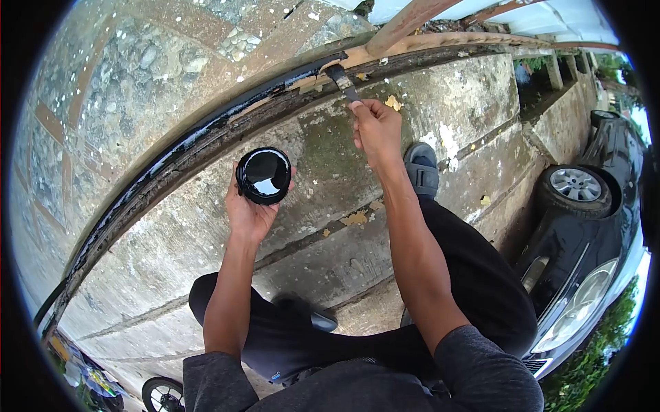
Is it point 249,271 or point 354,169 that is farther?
point 354,169

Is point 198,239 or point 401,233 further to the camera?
point 198,239

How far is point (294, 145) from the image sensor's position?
1.463 ft

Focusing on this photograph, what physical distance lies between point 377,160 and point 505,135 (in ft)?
2.393

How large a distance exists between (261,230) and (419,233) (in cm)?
24.5

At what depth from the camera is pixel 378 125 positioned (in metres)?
0.276

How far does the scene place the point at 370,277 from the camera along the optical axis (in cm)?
66.9

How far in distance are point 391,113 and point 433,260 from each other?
0.223m

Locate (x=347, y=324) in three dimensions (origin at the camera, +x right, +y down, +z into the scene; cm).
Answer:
(5.8, 51.8, 75.7)

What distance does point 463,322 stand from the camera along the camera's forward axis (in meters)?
0.207

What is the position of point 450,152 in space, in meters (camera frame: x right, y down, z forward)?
(0.360, -0.142, 0.570)

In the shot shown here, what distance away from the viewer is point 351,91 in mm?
321

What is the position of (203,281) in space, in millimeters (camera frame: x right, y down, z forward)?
(-277, 176, 364)

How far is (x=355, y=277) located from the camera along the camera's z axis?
654 millimetres

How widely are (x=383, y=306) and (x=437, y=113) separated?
0.731m

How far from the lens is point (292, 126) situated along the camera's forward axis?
0.427 meters

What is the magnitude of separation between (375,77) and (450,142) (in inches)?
11.46

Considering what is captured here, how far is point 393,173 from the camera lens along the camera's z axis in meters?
0.282

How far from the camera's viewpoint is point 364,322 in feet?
2.546

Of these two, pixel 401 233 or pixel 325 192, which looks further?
pixel 325 192

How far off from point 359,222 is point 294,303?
0.320 metres
